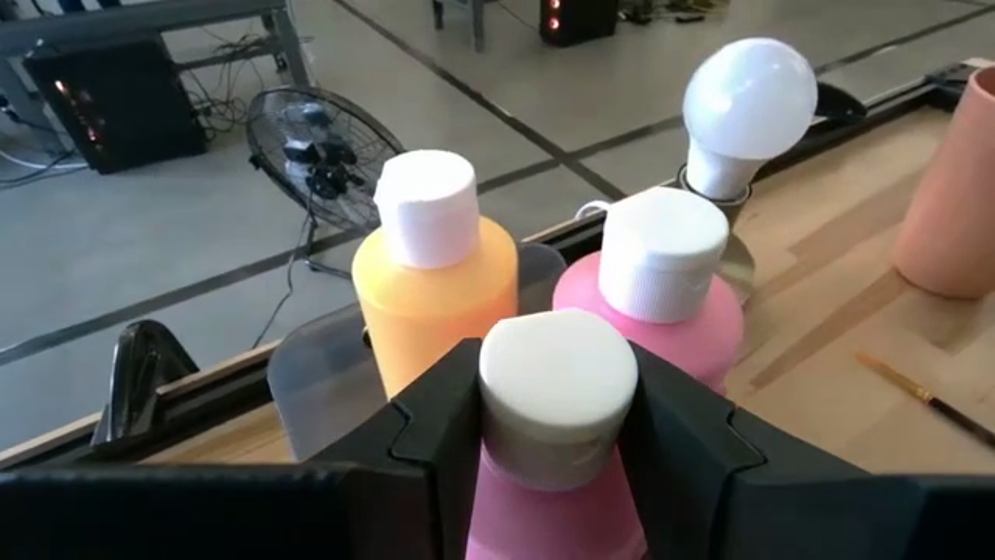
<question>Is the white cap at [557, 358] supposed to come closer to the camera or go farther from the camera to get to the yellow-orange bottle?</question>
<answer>farther</answer>
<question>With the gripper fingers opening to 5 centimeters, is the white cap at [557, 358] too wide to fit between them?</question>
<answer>no</answer>
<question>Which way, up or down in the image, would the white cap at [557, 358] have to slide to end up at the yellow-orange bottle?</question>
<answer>up</answer>
